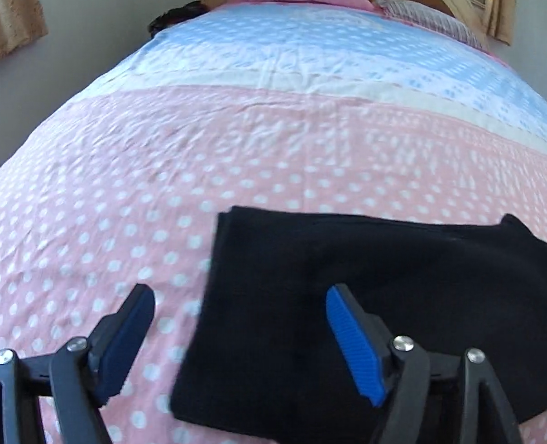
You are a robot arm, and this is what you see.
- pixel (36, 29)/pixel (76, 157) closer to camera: Pixel (76, 157).
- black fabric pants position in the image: (405, 314)
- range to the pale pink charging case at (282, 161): Pale pink charging case not visible.
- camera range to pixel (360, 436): 0.10 meters.
